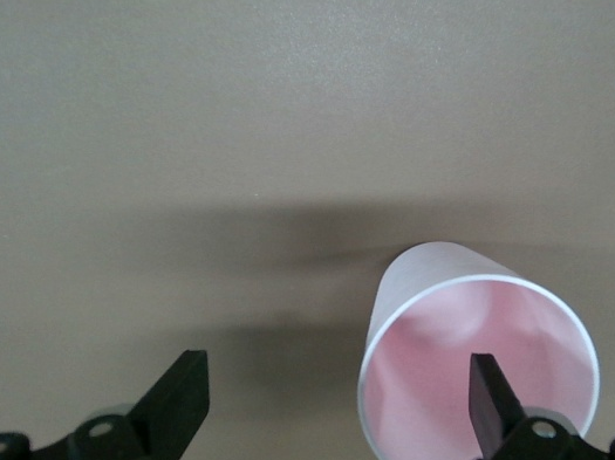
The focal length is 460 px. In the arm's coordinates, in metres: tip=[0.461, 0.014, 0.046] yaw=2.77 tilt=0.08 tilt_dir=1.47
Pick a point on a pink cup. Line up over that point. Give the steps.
Pink cup: at (450, 303)
Spot straight below the gripper: (345, 302)
Gap right in the picture ≈ 0.051 m
Gap up in the picture ≈ -0.001 m
Picture right, in the arm's axes = (cos(yaw), sin(yaw)) = (cos(2.77), sin(2.77)) = (-0.932, 0.363)
Picture up, in the arm's axes = (-sin(yaw), cos(yaw)) = (-0.363, -0.932)
Move = gap right × picture right + gap up × picture up = 0.051 × (-0.932, 0.363) + (-0.001) × (-0.363, -0.932) = (-0.047, 0.019) m
Target = tip + move = (0.461, 0.014) + (-0.047, 0.019) = (0.414, 0.033) m
Length of the move = √((-0.047)² + 0.019²) = 0.051 m
Lined up before moving (within 0.02 m)? 0.051 ≥ 0.02, so no
